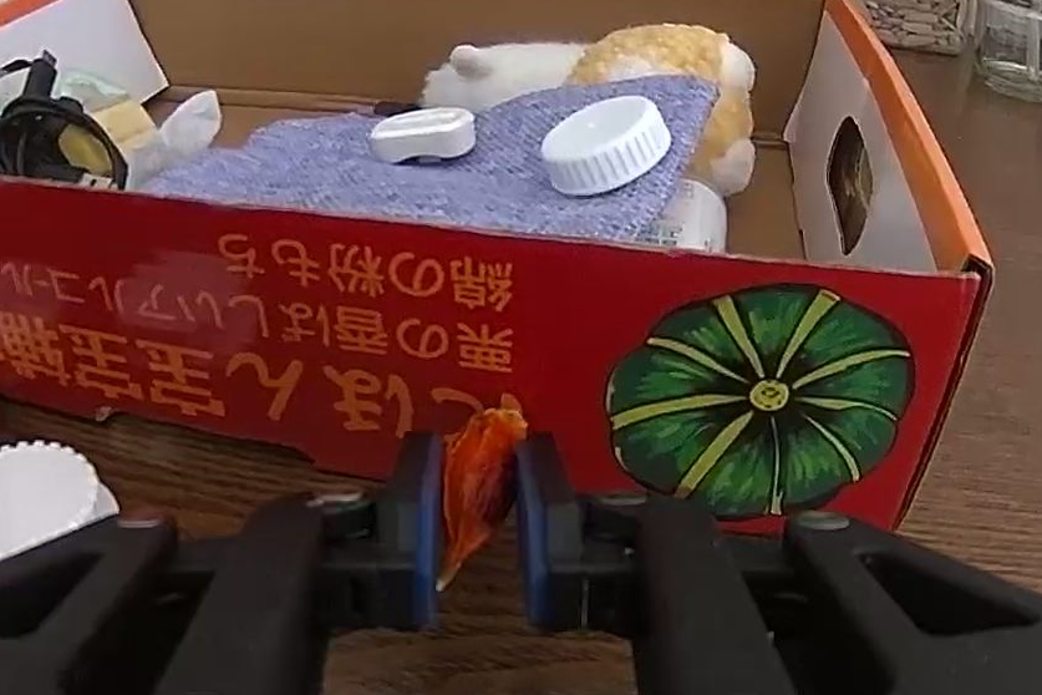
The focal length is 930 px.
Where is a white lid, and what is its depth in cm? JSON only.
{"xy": [603, 147], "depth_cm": 20.3}
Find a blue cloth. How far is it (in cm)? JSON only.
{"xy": [313, 163], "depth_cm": 25.7}
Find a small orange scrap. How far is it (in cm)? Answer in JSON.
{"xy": [478, 456], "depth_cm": 13.3}
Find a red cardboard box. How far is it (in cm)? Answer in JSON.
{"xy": [789, 371], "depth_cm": 16.5}
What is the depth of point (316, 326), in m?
0.184
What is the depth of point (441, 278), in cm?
17.2
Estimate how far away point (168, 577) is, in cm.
8.0
